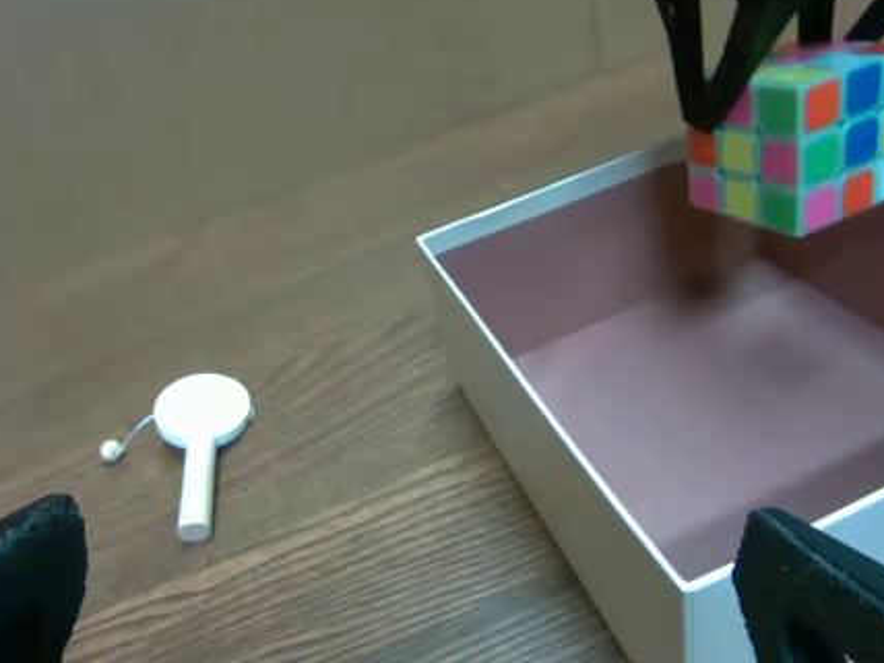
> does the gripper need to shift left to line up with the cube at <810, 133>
no
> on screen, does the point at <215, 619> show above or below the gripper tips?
below
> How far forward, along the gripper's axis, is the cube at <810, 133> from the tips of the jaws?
16.2 centimeters
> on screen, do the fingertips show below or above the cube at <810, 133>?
below
